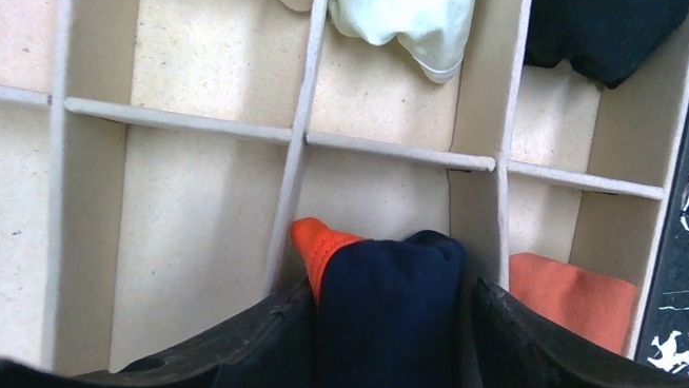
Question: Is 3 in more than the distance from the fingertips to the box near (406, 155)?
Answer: yes

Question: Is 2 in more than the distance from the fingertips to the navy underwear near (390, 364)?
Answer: yes

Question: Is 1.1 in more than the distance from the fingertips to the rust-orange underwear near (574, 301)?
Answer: no

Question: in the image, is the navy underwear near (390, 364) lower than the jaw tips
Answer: yes

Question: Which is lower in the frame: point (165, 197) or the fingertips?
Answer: the fingertips

